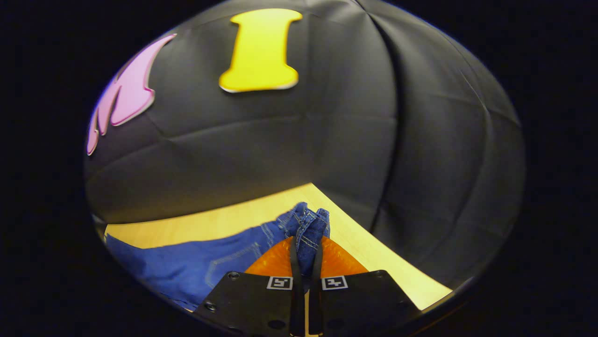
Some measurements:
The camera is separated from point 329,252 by 10 centimetres.
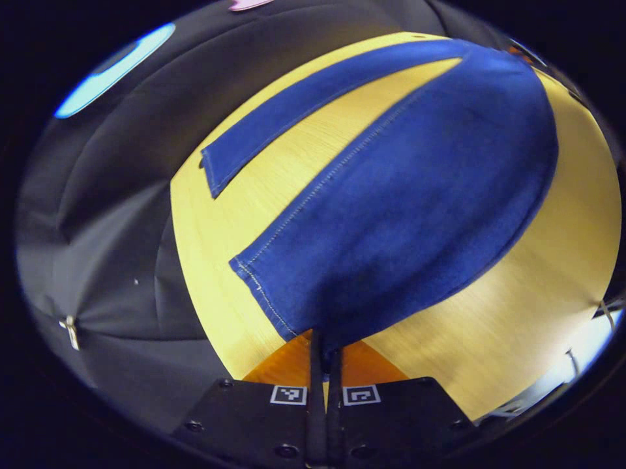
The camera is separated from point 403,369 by 9 centimetres.
